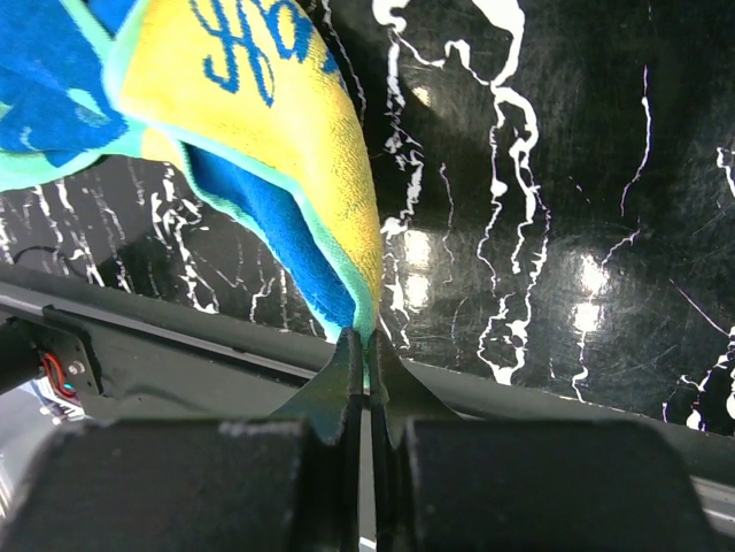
- Which lies at a shorter distance from the camera: the point at column 349, row 331 or the point at column 465, row 251?
- Should be the point at column 349, row 331.
- Which of the point at column 77, row 71 and the point at column 318, row 222 is at the greater distance from the camera?
- The point at column 77, row 71 is the more distant one.
- How far does the camera sit from the point at column 184, row 274? Give it in cm.
- 32.1 cm or so.
- Estimate the true distance between the point at column 318, row 222 and the point at column 77, row 71. Give it in cm.
- About 21.3 cm, straight-line.
- So how far away from us is the point at column 263, row 257 in this picture? Give it in cm.
- Depth: 27.9 cm.
- Determine the distance from the point at column 465, row 251 to the point at column 256, row 435. Give it in cm.
- Around 19.4 cm, point to point.
- Where along the depth axis is the point at column 256, row 435, counting from the camera? Give it in cm.
- It's roughly 3.4 cm from the lens.
